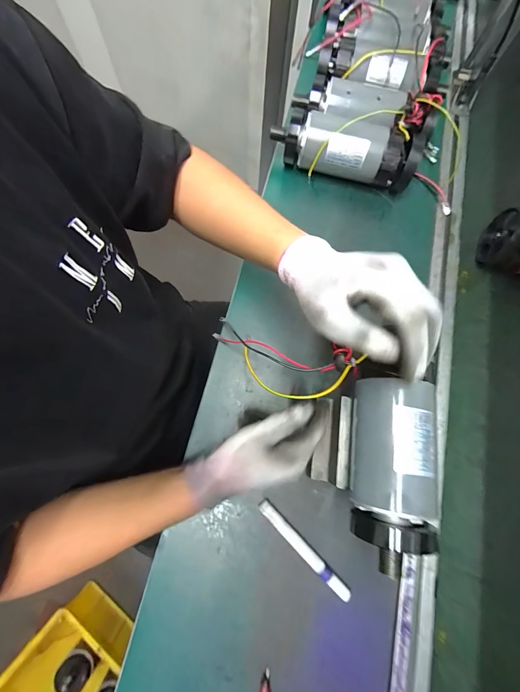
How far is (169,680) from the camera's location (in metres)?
0.356

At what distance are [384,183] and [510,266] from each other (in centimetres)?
24.5

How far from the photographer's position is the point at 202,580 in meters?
0.372

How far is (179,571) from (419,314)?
403 mm

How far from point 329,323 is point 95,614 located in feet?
3.970

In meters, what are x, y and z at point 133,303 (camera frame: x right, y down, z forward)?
(-0.153, -0.052, 0.364)

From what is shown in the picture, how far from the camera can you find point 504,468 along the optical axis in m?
0.479

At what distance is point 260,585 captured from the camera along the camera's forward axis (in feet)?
1.194

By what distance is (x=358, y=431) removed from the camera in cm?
31.4

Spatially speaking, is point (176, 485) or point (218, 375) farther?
point (218, 375)

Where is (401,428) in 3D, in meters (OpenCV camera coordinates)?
(0.135, 0.079, 0.288)

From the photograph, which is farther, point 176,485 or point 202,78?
point 202,78

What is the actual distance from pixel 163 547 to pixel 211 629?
10.5 cm

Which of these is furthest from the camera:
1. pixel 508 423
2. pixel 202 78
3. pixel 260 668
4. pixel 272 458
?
pixel 202 78

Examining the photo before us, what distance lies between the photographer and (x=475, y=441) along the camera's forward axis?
0.425m

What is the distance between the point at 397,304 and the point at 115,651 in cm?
116.0

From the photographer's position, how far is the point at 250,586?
364mm

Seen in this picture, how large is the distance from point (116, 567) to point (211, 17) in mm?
2099

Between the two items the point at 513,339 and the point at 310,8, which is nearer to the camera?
the point at 513,339

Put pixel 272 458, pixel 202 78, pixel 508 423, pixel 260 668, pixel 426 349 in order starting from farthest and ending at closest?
pixel 202 78, pixel 508 423, pixel 260 668, pixel 272 458, pixel 426 349

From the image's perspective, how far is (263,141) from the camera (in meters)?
1.038

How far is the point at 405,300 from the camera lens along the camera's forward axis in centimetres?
21.6

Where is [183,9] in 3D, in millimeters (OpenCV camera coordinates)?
(-219, -967, 868)
